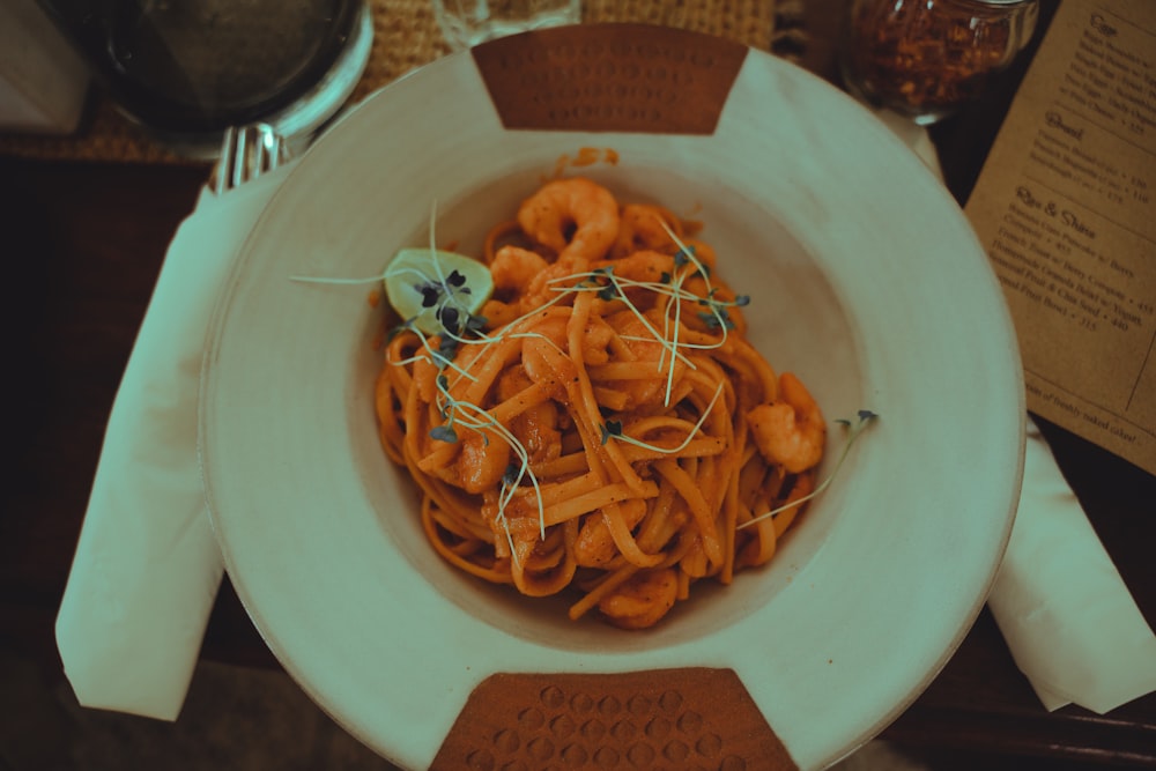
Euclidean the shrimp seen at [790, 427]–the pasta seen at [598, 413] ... 6.7 cm.
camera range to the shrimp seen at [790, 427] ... 31.4 cm.
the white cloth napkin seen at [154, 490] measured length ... 17.3 cm.
